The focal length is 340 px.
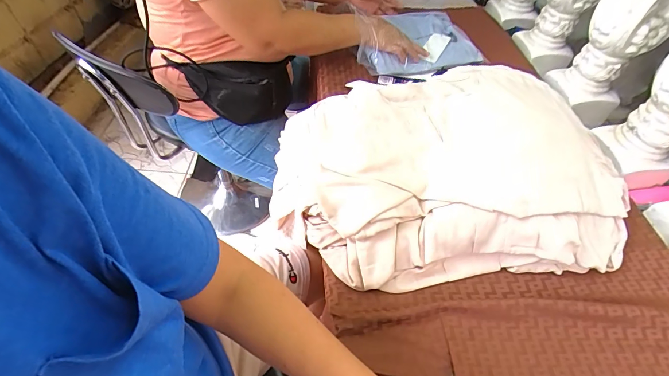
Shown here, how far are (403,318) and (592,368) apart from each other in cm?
24.9

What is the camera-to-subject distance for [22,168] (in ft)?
0.60

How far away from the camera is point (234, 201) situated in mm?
1263

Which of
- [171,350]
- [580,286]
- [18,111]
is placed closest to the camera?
[18,111]

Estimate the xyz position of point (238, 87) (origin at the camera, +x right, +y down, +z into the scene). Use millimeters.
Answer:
(-204, -213, 714)

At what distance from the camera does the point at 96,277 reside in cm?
23.0

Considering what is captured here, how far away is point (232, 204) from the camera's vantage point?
1.26 metres

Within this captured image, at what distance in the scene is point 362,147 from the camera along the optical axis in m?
0.50

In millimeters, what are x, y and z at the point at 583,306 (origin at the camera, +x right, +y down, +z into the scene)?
(341, 163, 459)

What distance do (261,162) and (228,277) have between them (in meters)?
0.51

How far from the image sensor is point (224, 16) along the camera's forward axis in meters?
0.59

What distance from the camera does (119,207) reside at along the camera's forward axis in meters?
0.24

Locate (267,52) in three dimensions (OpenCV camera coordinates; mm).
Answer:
(-132, -266, 658)

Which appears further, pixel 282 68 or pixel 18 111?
pixel 282 68

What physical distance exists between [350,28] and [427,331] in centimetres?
58.0

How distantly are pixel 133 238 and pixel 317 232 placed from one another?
282 mm

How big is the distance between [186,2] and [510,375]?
2.488 feet

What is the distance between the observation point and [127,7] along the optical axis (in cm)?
173.6

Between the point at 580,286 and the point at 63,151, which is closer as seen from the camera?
the point at 63,151

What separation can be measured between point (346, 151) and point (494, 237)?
0.24 metres

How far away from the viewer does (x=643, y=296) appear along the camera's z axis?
0.49 meters

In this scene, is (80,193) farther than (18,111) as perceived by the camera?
Yes

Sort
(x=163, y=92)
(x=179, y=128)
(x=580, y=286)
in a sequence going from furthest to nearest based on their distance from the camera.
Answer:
(x=179, y=128)
(x=163, y=92)
(x=580, y=286)
